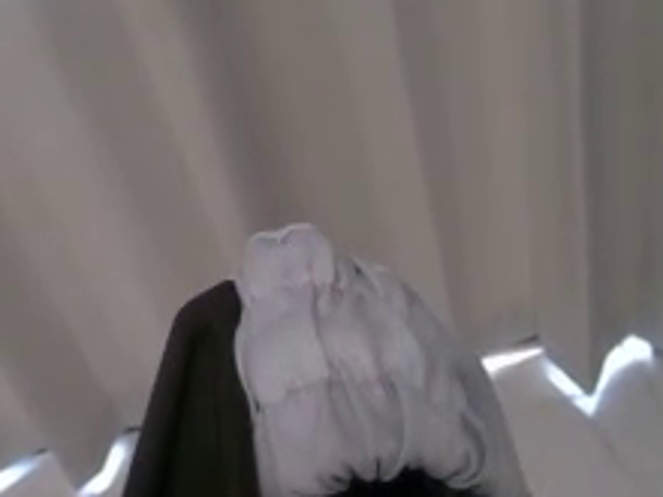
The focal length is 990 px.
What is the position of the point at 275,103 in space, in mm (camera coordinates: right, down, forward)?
(-72, -177, 1243)

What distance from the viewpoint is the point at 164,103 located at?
1.217 m

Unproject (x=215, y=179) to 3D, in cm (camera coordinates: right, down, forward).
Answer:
(-15.2, -8.9, 128.0)

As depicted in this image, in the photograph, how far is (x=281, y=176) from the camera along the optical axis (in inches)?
51.75

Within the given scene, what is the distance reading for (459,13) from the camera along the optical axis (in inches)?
46.93

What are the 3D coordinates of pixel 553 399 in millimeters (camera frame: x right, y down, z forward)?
(336, 236, 1569)

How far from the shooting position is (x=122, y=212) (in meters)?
1.310

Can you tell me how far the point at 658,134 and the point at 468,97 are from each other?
0.794 ft

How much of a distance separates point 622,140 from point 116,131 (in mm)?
631

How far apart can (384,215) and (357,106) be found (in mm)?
182

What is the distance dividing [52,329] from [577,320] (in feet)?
2.534

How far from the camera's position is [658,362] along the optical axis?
62.54 inches

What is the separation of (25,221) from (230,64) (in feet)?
1.203

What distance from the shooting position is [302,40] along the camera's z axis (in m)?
1.192

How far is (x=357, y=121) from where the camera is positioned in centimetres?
127.4

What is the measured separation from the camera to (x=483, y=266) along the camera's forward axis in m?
1.469

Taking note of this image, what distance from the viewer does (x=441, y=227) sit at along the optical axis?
1.395 meters
